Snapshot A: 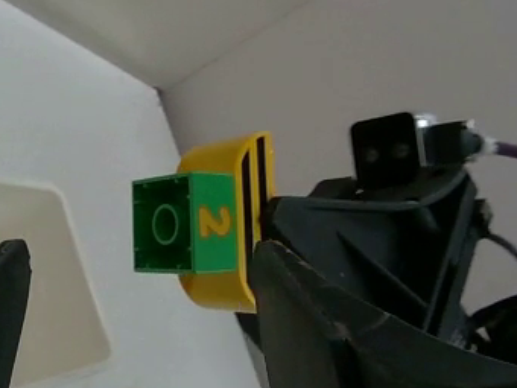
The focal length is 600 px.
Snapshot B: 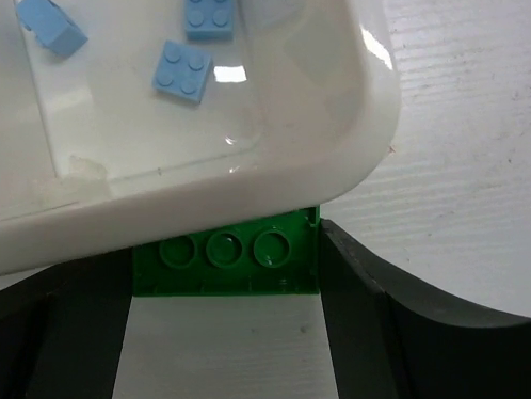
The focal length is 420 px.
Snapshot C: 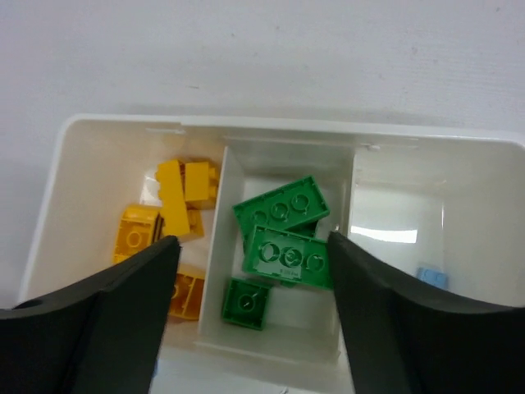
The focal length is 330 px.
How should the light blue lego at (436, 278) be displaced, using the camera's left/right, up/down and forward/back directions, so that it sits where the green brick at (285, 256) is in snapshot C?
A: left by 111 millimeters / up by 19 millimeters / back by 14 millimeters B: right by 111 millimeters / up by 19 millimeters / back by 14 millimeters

A

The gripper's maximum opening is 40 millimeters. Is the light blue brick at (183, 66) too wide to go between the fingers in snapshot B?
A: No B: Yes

A

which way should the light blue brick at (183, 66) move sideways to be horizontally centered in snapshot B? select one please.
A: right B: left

A

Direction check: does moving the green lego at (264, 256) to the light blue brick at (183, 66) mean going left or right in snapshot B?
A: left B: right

A

